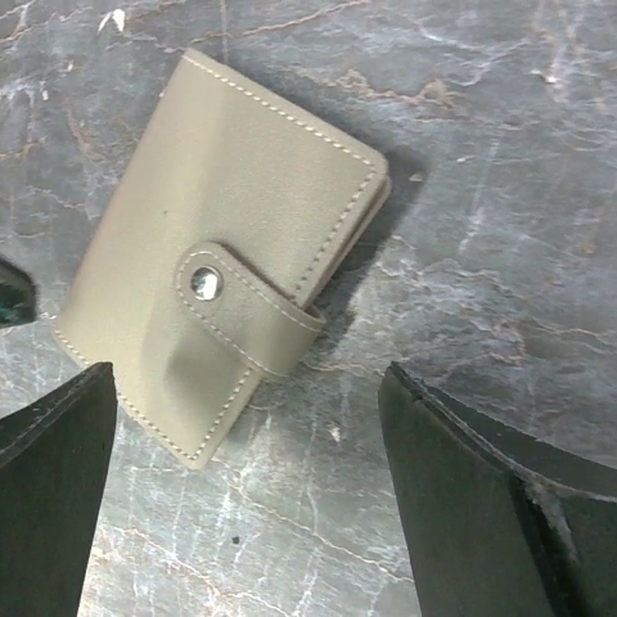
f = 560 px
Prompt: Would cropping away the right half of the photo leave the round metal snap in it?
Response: Yes.

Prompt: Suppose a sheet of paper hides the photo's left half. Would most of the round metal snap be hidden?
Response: Yes.

